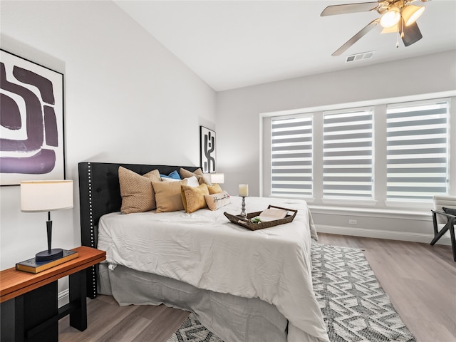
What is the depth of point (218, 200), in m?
2.336
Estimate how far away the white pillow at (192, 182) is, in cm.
264.8
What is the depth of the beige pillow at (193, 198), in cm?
215.4
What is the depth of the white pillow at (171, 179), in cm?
243.9
